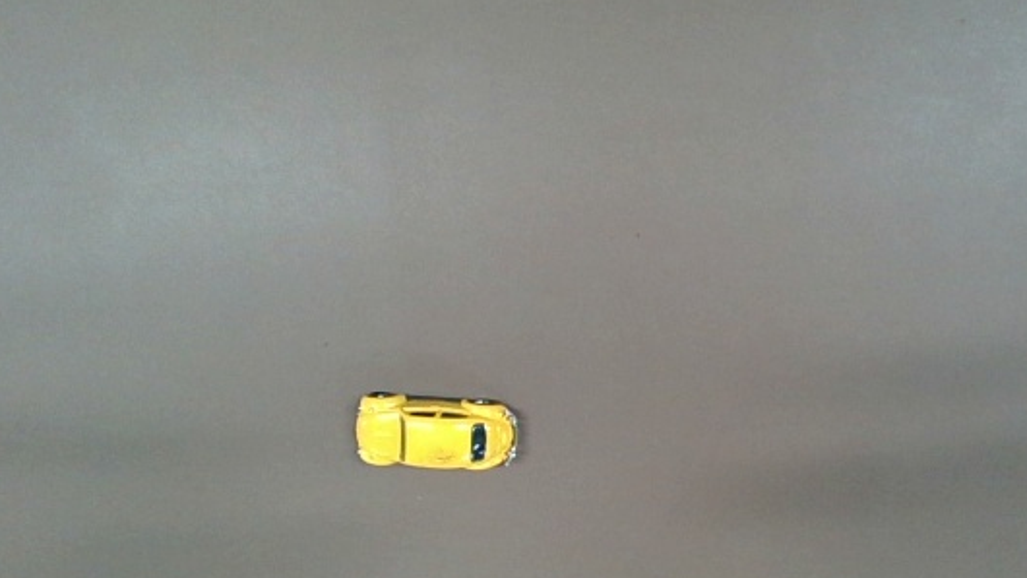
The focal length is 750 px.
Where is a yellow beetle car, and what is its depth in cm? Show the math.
Location: (400, 429)
Edges: (356, 427), (515, 436)
Apparent span = sqrt((515 - 356)^2 + (436 - 427)^2) = 159 px
Actual span ≈ 10.5 cm
Distance from the camera = focal length * actual span / apparent span = 750 * 10.5 / 159 = 49.5 cm
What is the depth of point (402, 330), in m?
0.512
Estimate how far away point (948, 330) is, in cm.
50.2
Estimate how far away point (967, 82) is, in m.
0.475
